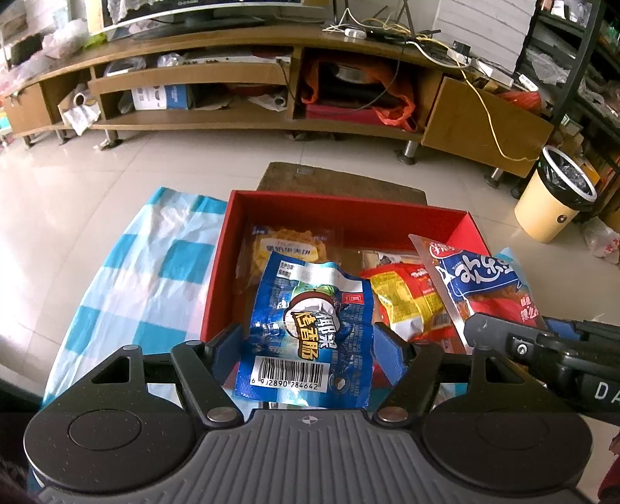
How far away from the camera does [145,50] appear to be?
56.3 cm

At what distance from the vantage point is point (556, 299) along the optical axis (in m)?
0.673

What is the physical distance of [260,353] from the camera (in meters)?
0.137

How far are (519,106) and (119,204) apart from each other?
1228 mm

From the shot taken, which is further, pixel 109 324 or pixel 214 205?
pixel 214 205

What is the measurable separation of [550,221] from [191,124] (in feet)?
4.005

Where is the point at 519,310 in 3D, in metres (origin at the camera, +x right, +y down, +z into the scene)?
(0.120, 0.027, 0.132)

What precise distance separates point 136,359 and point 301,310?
8.9 cm

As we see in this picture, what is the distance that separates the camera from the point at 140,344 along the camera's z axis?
0.805 feet

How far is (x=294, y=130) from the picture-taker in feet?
3.002

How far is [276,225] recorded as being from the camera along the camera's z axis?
321mm

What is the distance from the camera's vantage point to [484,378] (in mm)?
68

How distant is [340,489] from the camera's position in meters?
0.038

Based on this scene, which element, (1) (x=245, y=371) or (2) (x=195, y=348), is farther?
(1) (x=245, y=371)

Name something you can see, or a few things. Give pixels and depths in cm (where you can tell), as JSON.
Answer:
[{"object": "orange bag", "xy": [481, 283], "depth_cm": 14.6}, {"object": "long wooden TV stand", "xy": [252, 116], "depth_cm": 80.2}, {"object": "black liner", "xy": [560, 189]}, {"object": "blue-and-white checked cloth", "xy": [155, 272], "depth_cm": 29.6}, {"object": "brown mat", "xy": [341, 181], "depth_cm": 46.1}, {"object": "blue snack packet", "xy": [310, 322], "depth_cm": 14.7}]

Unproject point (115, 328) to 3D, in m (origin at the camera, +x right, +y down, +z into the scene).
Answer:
(-0.203, 0.069, 0.249)

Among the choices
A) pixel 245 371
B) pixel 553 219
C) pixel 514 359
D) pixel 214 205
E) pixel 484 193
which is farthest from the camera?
pixel 484 193

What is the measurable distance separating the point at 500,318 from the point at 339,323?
8.2 centimetres
